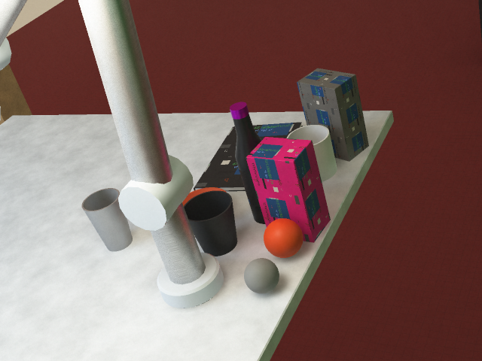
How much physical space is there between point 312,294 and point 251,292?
4.572 feet

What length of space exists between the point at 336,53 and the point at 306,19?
728mm

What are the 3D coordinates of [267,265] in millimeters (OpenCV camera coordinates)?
(42, 133, 1091)

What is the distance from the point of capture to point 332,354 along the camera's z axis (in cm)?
222.1

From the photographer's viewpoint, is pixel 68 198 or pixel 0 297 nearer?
pixel 0 297

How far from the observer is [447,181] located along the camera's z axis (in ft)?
9.317

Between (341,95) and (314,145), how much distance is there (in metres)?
0.110

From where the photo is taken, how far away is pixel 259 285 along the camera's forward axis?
42.68 inches

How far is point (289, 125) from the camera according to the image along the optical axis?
155.3 cm

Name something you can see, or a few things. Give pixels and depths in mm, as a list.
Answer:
- ball (261, 275): 1082 mm
- box (335, 110): 1327 mm

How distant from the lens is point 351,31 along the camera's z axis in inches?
175.20

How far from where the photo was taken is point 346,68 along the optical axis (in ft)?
13.162

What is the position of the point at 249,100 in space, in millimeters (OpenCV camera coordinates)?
(50, -460, 3979)

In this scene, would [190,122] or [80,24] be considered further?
[80,24]

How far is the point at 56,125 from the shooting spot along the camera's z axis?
1.926 metres

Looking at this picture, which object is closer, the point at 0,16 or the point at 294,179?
the point at 0,16

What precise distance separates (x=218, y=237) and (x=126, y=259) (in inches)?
8.00

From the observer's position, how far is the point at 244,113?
117.5 centimetres
